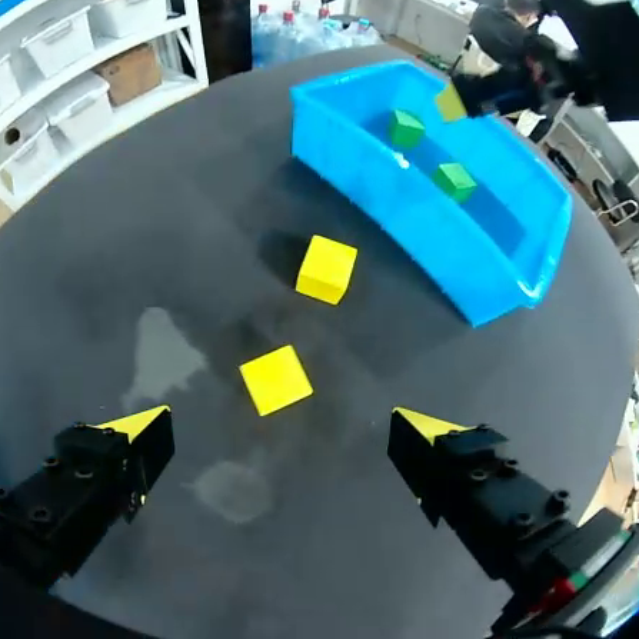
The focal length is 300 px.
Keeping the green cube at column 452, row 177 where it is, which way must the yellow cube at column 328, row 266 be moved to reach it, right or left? right
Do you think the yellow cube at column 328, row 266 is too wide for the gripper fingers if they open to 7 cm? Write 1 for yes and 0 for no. 0
